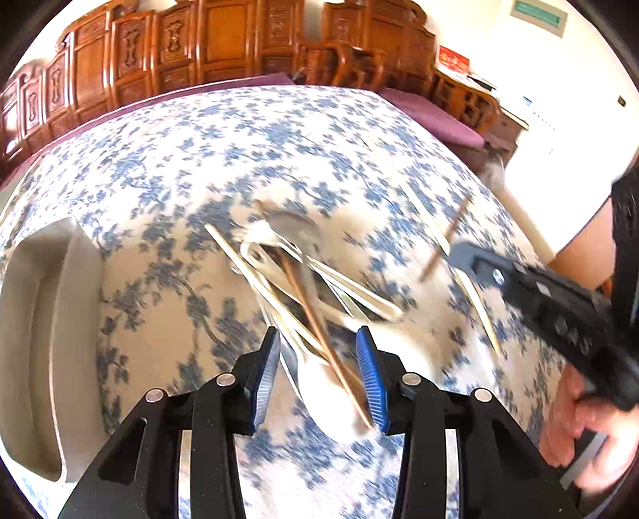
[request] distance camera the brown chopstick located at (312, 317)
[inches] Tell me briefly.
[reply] Looks like 6.2 inches.
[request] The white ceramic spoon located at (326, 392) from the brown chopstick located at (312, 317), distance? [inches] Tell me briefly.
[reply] I get 1.9 inches.
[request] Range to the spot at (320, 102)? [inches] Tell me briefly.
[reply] The camera is 16.2 inches from the spot at (320, 102).
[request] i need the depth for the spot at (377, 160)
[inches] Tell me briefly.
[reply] I'd estimate 12.0 inches.
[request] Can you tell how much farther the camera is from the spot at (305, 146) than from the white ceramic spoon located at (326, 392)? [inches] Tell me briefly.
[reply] 6.4 inches, approximately.
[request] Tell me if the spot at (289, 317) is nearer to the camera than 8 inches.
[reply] yes
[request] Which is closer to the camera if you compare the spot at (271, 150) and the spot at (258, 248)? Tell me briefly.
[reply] That would be the spot at (258, 248).
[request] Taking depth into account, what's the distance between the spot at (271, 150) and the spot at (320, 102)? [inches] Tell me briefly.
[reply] Looks like 9.4 inches.
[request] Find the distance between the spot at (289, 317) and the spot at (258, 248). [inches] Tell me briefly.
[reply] They're about 2.2 inches apart.
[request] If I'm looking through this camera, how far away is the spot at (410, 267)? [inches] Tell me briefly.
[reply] I'd say 8.3 inches.
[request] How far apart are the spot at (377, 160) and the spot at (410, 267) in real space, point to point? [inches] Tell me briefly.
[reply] Somewhere around 6.9 inches.
